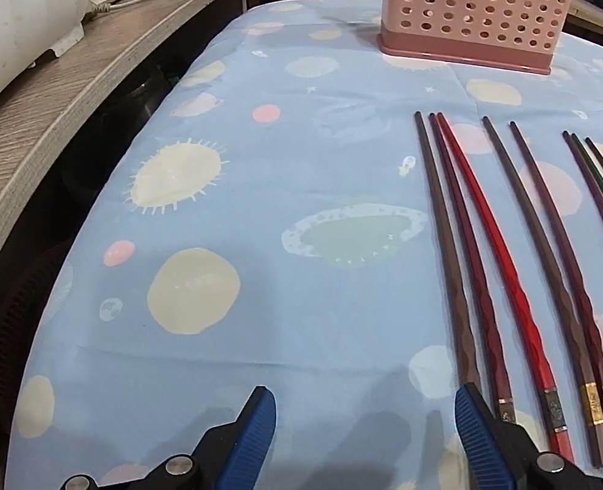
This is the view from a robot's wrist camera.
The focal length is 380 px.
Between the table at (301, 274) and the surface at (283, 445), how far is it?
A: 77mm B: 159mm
A: 77mm
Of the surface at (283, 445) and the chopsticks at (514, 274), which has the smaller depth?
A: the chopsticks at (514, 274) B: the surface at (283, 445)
B: the surface at (283, 445)
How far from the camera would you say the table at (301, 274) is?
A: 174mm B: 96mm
A: 174mm
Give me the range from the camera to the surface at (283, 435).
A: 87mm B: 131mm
B: 131mm
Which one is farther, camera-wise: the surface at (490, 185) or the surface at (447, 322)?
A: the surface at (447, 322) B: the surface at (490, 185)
B: the surface at (490, 185)
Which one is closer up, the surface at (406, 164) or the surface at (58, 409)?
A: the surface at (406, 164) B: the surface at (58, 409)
B: the surface at (58, 409)
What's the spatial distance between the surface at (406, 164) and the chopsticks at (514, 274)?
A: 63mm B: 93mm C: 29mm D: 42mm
B: 93mm
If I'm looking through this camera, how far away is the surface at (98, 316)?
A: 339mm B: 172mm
B: 172mm
